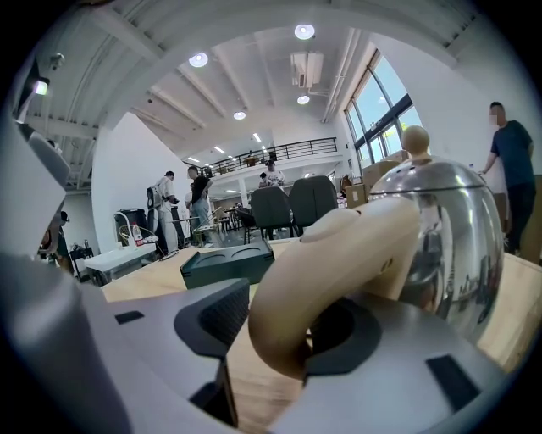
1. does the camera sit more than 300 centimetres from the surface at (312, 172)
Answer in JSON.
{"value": true}
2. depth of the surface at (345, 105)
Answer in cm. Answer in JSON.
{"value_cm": 398.4}
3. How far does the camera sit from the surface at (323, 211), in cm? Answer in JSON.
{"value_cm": 109.9}
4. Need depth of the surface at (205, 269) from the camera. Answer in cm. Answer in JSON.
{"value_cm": 29.3}
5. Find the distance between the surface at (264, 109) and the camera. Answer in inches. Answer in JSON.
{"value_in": 208.3}
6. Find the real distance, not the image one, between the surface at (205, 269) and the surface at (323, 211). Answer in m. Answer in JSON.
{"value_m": 1.031}
